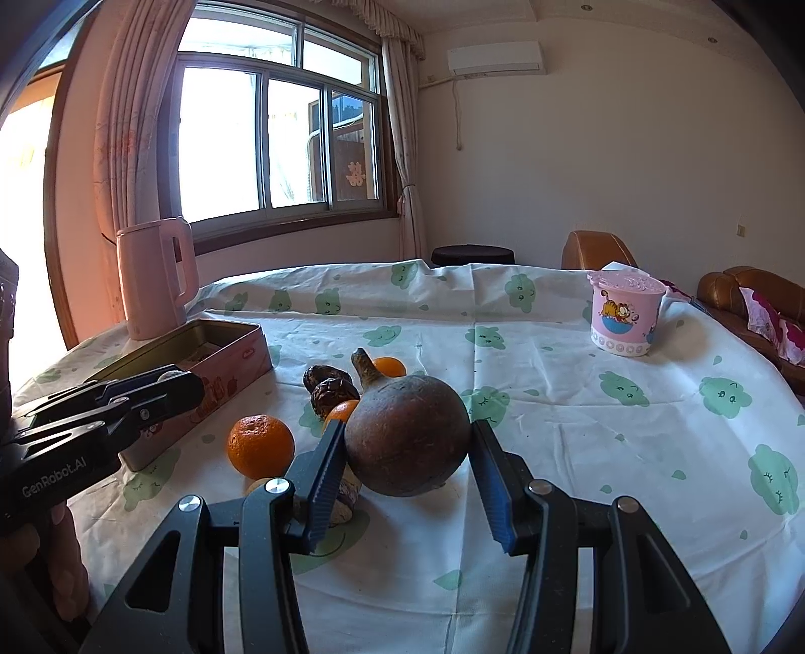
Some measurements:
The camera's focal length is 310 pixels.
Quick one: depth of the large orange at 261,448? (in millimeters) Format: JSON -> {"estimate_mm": 166}
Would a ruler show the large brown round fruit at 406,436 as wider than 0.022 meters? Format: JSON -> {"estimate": true}
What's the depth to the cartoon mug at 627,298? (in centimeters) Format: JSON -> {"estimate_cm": 27}
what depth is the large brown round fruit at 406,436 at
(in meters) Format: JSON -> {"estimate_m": 0.09}
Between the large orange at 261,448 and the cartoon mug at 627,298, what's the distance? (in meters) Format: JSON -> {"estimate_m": 0.36}
